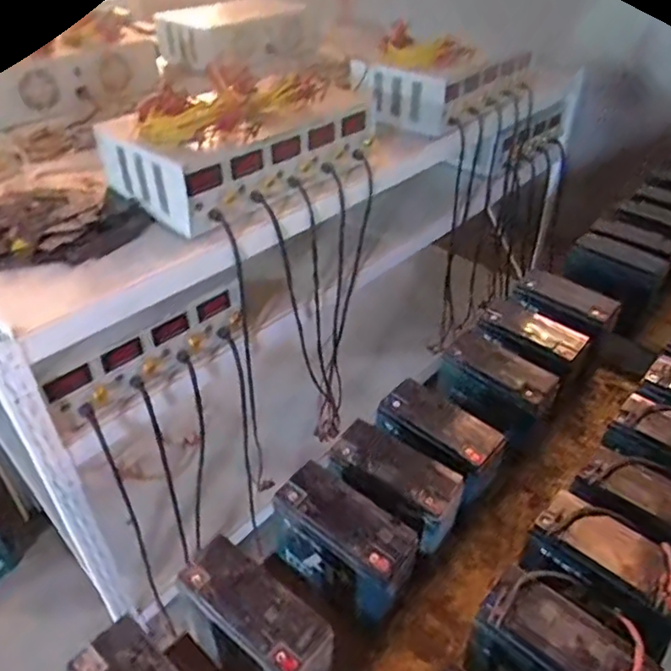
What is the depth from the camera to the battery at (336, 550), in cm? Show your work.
Edge pixels: (275, 494), (403, 586)
Real size across the line of sight ≈ 20.4 cm
Apparent size = √((403 - 275)² + (586 - 494)²) = 158 px
Focal length ≈ 580 px
Depth = focal length × real size / apparent size = 580 × 20.4 / 158 = 74.9 cm
